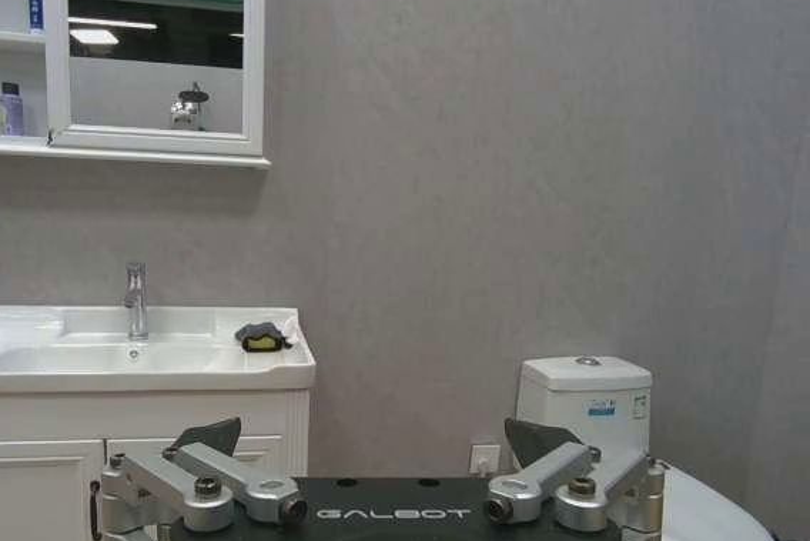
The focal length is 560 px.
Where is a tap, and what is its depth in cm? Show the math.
Location: (136, 303)
Endpoints: (133, 263), (136, 338)
Span in the image = sqrt((136 - 133)^2 + (338 - 263)^2) = 75 px
Real span ≈ 19.0 cm
Depth = focal length * real span / span in the image = 560 * 19.0 / 75 = 141.9 cm
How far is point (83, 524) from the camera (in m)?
1.055
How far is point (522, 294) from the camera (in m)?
1.644
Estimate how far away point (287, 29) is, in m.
1.406
